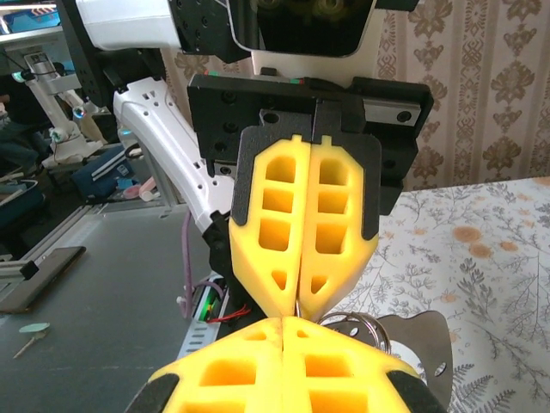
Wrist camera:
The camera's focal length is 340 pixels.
the point at [196, 78] distance to camera: 0.134 metres.
the point at [287, 151] depth estimate: 0.119 metres.
distance between the point at [315, 252] and the point at [29, 133]: 3.114 metres.
deeper object, the point at [315, 252] vs the point at [29, 133]: The point at [29, 133].
depth to the point at [516, 126]: 0.623 metres.
